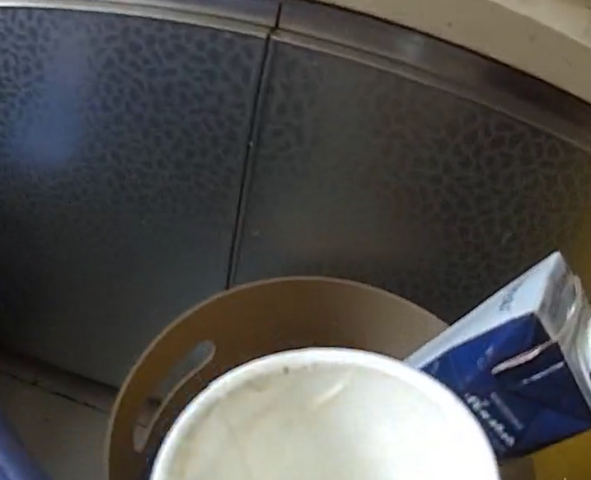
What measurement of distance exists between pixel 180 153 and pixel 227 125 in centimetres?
5.8

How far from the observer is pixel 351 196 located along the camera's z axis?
446 millimetres

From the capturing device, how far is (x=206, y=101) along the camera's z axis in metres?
0.414

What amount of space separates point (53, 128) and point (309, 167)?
0.256 meters

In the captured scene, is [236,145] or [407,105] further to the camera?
[236,145]

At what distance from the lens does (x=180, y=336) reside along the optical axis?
0.853 ft

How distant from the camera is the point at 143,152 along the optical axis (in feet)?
1.509

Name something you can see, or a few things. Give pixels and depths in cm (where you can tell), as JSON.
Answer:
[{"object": "tan round bin", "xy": [175, 365]}, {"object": "carton", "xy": [521, 374], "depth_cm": 14.0}]

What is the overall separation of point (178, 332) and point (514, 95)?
0.290 metres

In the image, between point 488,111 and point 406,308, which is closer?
point 406,308

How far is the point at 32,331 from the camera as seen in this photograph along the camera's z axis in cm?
71.5

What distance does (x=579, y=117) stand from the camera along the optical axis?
0.342 metres

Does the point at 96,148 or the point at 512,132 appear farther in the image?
the point at 96,148

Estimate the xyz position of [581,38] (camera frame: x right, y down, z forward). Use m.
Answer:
(0.198, -0.154, 0.303)

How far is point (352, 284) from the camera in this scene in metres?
0.291

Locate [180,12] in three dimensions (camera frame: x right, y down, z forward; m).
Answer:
(-0.090, -0.182, 0.367)

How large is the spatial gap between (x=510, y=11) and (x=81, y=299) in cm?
58.9

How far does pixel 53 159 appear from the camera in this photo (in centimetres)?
48.6
